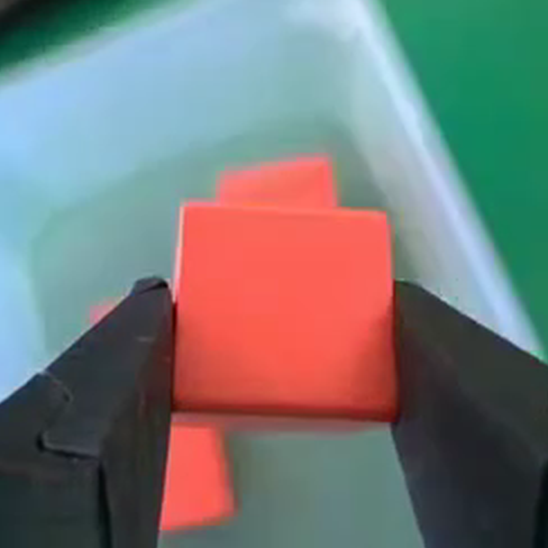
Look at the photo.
does moving the orange-red block at pixel (293, 183) to the red block at pixel (284, 268) mean bringing it closer to the camera or farther from the camera? closer
Does the width of the red block at pixel (284, 268) exceed 51 mm? Reply YES or NO. NO
Down or up in the picture: which way must the red block at pixel (284, 268) go to end up at the orange-red block at pixel (293, 183)? up
